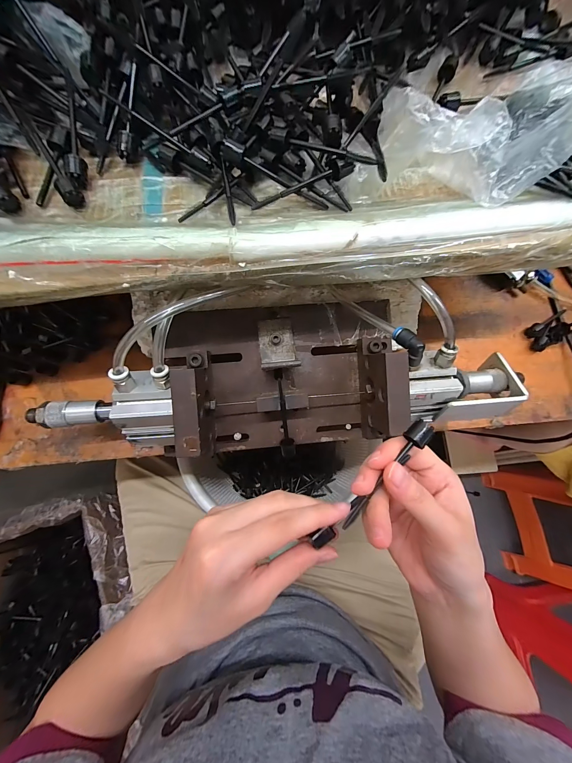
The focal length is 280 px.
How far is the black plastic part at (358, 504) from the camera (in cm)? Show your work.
Opposite edges: (433, 426), (342, 524)
Physical size ≈ 8.9 cm
Apparent size = √((433 - 342)² + (524 - 426)²) = 134 px
Distance from the camera = focal length × physical size / apparent size = 280 × 8.9 / 134 = 18.6 cm
